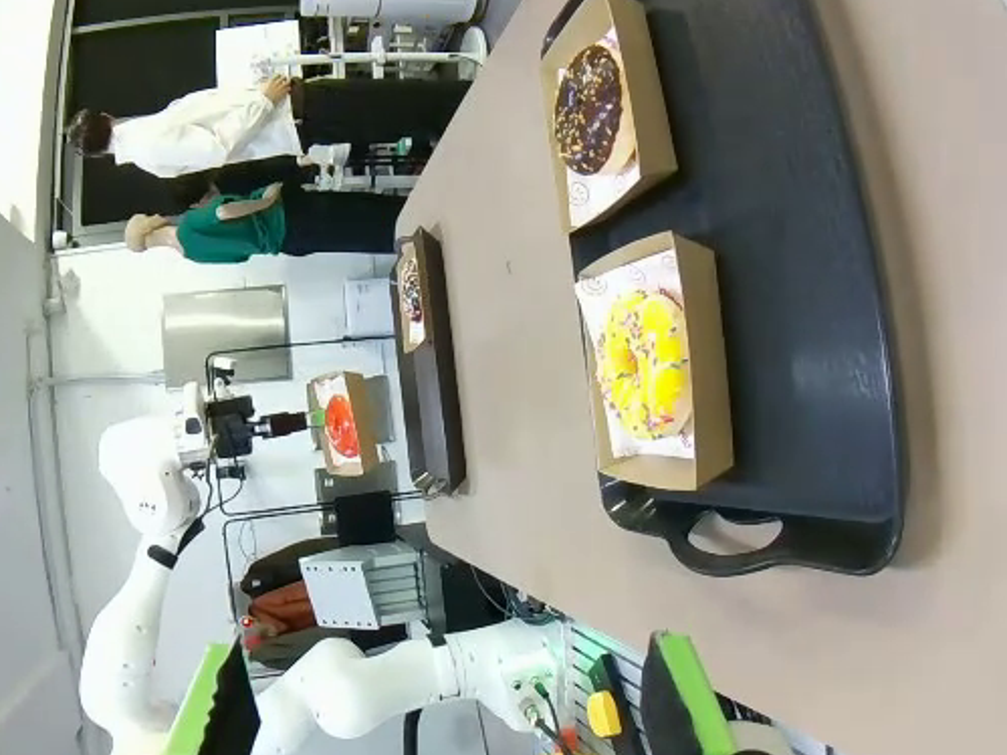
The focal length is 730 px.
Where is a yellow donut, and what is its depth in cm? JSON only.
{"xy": [642, 372], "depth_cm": 43.2}
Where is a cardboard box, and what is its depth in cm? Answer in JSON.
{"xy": [664, 473], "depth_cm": 42.4}
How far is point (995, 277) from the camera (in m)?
0.214
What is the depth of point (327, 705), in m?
1.049
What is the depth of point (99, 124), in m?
2.192
